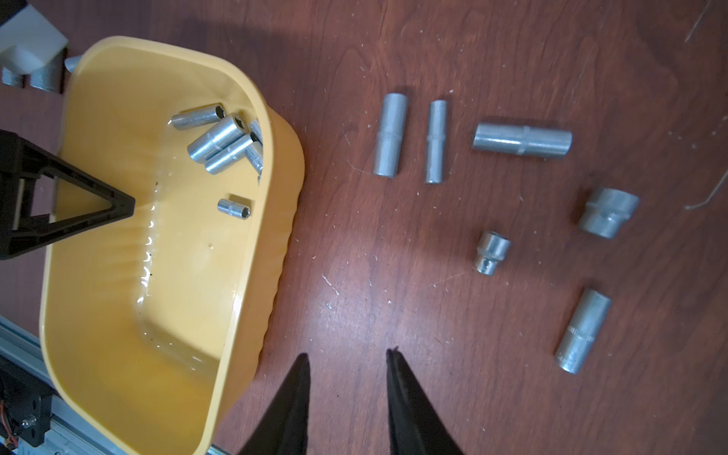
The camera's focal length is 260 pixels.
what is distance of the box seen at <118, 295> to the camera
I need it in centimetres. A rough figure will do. 22
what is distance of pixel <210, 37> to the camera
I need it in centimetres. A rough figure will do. 21
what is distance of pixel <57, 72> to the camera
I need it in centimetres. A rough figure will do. 25
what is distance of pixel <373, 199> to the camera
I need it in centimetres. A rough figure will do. 18
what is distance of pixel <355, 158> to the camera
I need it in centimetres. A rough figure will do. 18
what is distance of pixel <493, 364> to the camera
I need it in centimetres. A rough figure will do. 16
